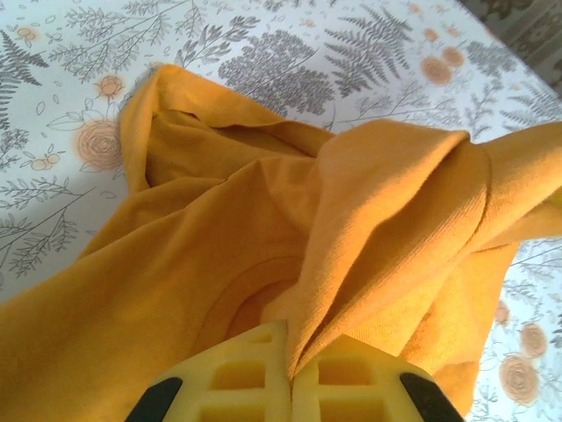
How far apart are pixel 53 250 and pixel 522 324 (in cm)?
39.7

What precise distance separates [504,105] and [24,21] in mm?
505

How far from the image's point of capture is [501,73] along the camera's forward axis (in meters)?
0.43

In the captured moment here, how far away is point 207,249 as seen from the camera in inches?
8.20

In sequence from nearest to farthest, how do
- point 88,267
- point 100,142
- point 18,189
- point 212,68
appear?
point 88,267 < point 18,189 < point 100,142 < point 212,68

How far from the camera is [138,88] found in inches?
11.62

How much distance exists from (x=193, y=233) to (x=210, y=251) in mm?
15

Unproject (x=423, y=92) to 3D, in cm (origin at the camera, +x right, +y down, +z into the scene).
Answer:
(15.7, -13.4, 38.3)

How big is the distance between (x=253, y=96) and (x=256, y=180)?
136 millimetres

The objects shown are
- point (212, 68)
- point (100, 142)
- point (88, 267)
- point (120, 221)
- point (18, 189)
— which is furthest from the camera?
point (212, 68)

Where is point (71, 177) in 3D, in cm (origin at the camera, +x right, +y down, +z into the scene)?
(-16.0, -2.6, 25.6)

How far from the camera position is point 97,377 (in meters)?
0.17

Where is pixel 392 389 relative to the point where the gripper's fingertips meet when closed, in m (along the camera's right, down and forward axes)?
(0.017, -0.003, -0.034)

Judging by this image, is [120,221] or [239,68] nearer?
[120,221]

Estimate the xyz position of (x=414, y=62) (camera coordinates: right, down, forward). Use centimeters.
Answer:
(15.2, -17.3, 39.6)

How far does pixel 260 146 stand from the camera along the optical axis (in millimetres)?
295

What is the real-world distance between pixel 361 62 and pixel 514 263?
0.26 meters

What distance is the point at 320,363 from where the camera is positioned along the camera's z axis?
0.07m

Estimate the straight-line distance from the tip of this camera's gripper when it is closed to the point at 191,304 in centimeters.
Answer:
12.1

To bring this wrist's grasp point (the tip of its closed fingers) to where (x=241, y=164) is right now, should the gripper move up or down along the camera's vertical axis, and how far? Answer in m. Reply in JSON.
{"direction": "up", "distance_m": 0.071}

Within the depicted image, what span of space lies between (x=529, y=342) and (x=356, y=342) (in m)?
0.32

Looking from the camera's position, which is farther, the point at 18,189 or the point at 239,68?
the point at 239,68

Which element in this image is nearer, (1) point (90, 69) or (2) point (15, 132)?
(2) point (15, 132)

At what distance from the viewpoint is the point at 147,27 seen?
0.32 meters

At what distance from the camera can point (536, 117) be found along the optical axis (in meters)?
0.42

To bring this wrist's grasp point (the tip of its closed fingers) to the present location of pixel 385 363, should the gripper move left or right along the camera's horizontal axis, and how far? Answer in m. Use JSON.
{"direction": "right", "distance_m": 0.018}

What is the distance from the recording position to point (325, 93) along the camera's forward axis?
1.136 feet
